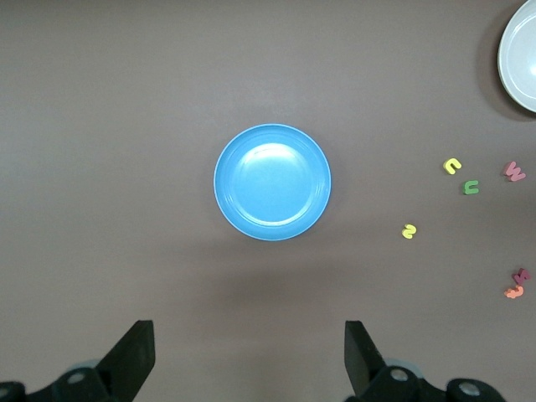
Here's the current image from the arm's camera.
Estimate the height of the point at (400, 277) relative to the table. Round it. Roughly 0 cm
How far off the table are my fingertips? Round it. Roughly 41 cm
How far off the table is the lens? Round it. Roughly 57 cm
